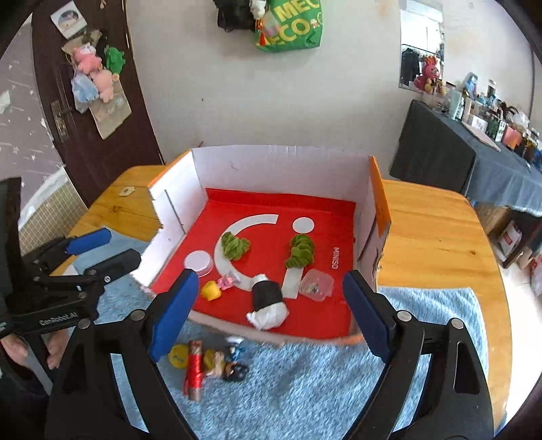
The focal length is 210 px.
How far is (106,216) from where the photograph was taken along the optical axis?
1.315 ft

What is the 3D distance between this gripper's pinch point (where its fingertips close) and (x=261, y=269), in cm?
13.9

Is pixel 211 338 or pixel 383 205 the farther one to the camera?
pixel 211 338

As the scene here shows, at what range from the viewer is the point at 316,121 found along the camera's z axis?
1.140 metres

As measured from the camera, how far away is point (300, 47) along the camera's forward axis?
0.779m

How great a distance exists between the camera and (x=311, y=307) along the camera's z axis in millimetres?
214

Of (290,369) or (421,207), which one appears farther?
(421,207)

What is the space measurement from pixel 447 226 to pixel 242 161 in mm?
383

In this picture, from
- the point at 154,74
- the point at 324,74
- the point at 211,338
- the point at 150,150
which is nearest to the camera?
the point at 211,338

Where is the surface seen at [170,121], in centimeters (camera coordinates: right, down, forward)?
(-73.7, -71.5, 133.2)

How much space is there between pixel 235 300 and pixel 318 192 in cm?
19.2

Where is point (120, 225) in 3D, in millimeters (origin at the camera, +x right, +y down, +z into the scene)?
(-319, 19, 369)

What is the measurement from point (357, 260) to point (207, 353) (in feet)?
0.708

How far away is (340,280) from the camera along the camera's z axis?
0.772 feet

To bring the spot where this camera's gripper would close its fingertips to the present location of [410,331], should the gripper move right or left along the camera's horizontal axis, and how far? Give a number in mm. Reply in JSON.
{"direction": "right", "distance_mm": 53}

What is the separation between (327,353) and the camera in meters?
0.178

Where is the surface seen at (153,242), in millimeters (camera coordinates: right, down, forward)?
(-159, 36, 256)

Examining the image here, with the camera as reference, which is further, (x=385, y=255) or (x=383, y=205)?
(x=385, y=255)

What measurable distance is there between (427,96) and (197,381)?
1.398 meters

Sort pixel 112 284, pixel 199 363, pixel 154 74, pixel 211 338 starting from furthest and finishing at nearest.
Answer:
pixel 154 74, pixel 112 284, pixel 211 338, pixel 199 363

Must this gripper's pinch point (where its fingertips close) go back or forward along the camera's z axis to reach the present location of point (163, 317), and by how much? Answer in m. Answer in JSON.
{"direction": "back", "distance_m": 0.059}

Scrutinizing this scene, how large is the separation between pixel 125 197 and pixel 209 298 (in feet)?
1.316

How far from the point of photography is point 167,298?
0.082 m

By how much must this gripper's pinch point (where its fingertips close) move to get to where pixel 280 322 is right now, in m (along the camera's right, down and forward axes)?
(0.011, 0.070, 0.062)

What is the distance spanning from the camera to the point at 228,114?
122.9cm

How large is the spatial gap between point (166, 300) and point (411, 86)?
1376 mm

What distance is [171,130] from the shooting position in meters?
1.395
